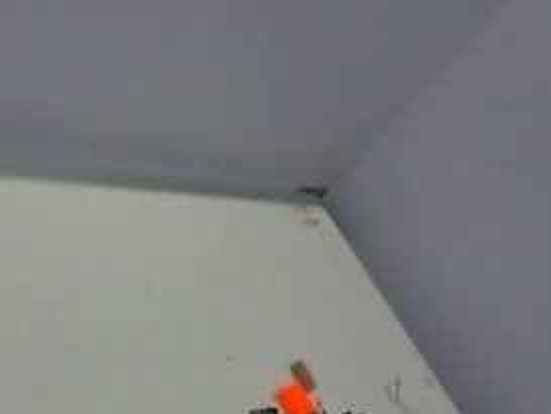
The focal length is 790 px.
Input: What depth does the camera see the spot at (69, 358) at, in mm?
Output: Depth: 553 millimeters.
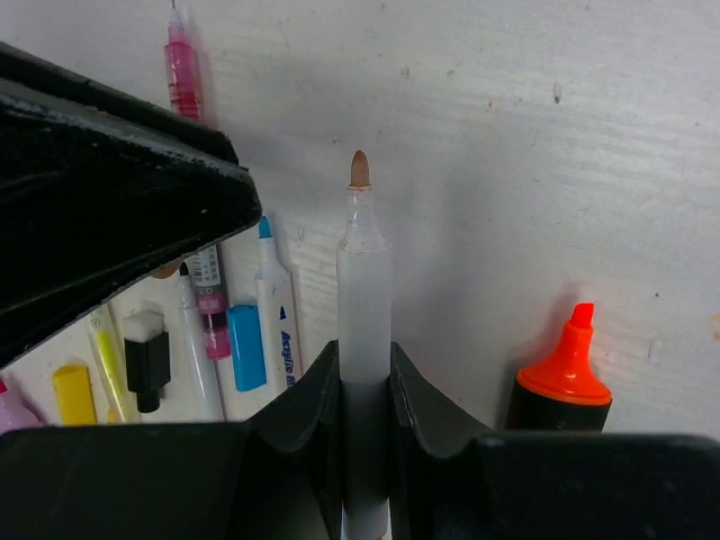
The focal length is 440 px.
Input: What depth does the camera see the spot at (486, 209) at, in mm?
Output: Depth: 134 millimeters.
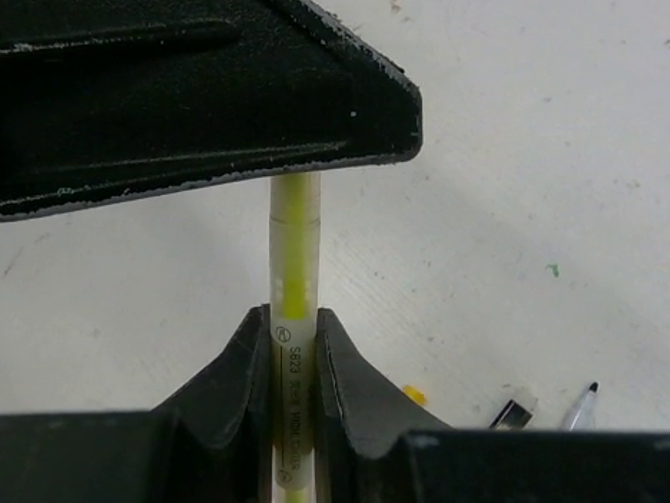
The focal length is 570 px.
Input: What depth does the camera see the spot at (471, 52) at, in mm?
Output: Depth: 382 millimeters.
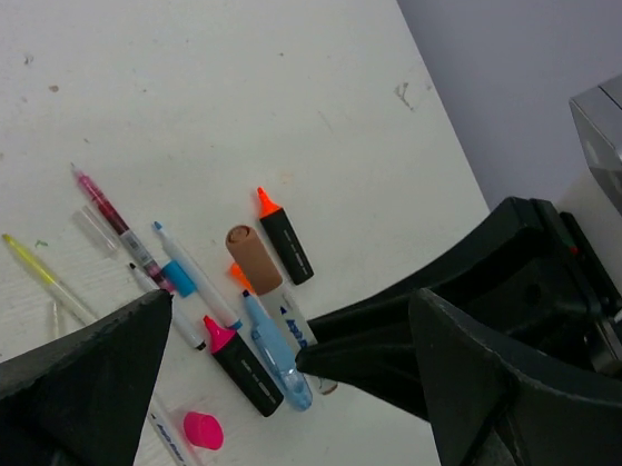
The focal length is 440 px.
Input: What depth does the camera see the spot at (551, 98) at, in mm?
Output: Depth: 609 millimeters.
